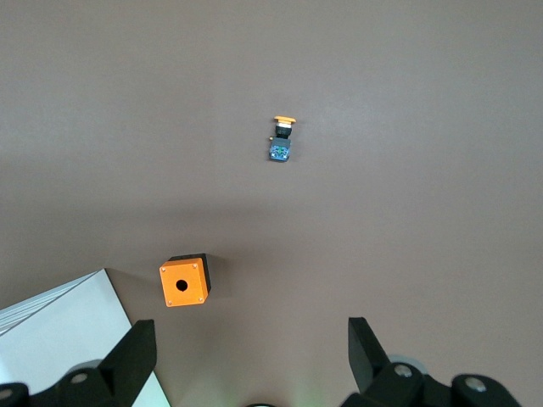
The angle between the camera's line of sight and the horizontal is 81°.
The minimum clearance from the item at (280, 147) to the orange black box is 22.0 centimetres.
